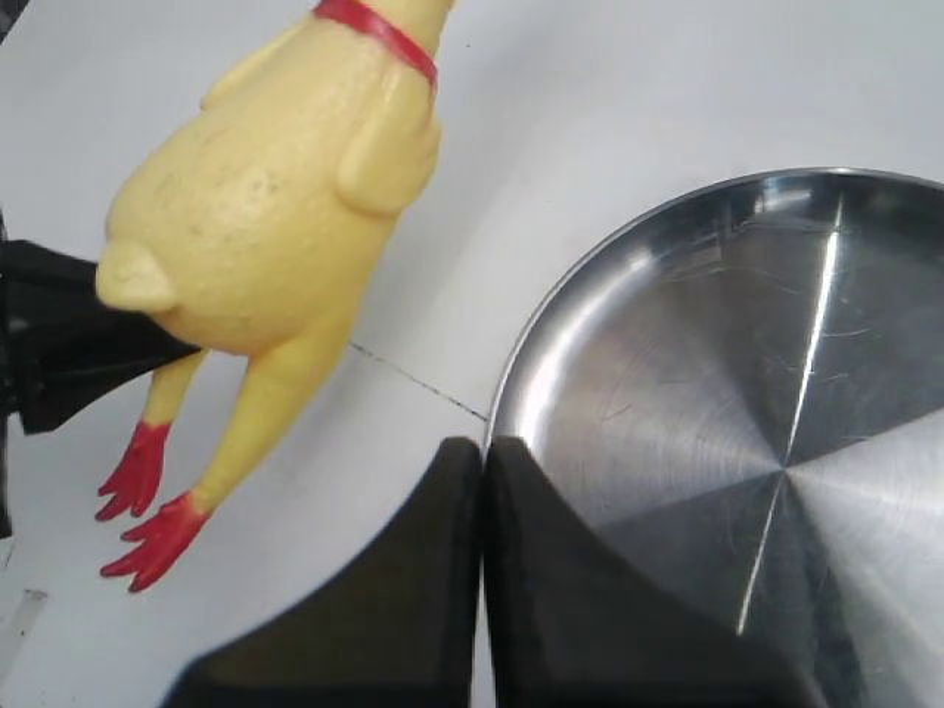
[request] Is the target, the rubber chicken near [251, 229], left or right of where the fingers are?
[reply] Left.
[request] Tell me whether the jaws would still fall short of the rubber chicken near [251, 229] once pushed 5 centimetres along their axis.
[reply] Yes.
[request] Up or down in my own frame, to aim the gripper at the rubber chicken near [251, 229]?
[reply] Up.
